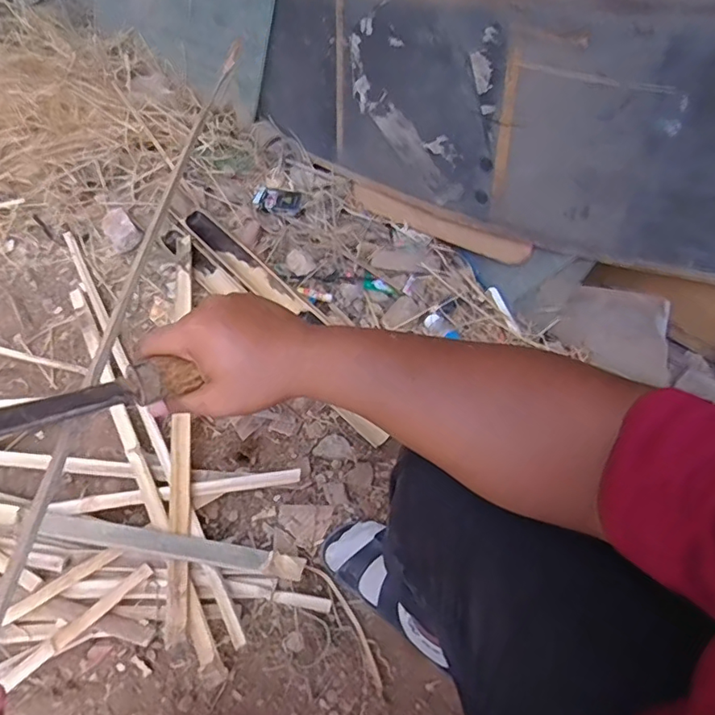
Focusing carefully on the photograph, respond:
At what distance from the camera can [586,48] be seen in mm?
724

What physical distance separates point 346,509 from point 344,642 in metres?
0.179

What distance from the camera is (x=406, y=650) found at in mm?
777

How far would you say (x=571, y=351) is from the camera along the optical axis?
1.046 meters

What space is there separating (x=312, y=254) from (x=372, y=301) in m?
0.171

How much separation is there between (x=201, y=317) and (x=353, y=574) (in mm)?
532

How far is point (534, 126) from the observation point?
0.832 meters

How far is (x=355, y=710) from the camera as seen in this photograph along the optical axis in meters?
0.722

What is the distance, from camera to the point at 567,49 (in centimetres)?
73.7

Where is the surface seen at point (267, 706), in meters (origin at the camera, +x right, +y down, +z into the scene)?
(-0.116, 0.445, 0.731)

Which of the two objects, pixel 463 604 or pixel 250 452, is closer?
pixel 463 604

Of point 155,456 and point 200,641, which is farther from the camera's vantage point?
point 155,456

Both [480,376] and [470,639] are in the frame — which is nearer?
[480,376]

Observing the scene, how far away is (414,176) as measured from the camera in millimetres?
1050

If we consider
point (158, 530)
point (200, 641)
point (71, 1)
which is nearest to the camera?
point (200, 641)

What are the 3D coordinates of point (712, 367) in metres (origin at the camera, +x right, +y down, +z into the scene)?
(0.691, 0.015, 1.037)

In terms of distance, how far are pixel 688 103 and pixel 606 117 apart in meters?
0.105

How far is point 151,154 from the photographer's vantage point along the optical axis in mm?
1267

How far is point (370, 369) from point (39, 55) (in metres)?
1.468

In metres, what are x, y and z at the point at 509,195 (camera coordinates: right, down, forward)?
(0.268, -0.289, 0.921)

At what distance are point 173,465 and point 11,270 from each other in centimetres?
63.3

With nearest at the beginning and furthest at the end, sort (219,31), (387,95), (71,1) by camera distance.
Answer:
(387,95) < (219,31) < (71,1)

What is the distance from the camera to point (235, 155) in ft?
4.223
